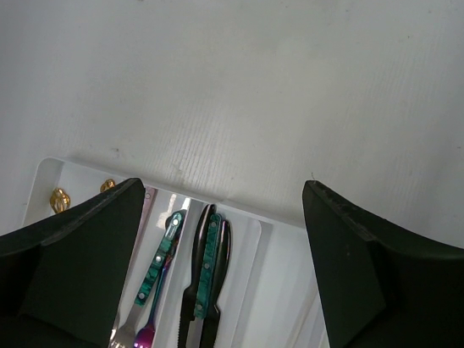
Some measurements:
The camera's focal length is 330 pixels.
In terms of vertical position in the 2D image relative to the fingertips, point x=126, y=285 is further down.
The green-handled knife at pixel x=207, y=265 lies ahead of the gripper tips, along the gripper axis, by 2.0 inches.
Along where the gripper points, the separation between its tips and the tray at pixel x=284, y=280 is 1.5 inches.
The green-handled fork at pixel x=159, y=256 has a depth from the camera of 14.5 inches.
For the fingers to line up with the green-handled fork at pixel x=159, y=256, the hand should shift 3.1 inches left.
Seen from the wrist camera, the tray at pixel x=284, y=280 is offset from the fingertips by 2.4 inches right.
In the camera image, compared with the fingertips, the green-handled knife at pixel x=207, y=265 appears lower.
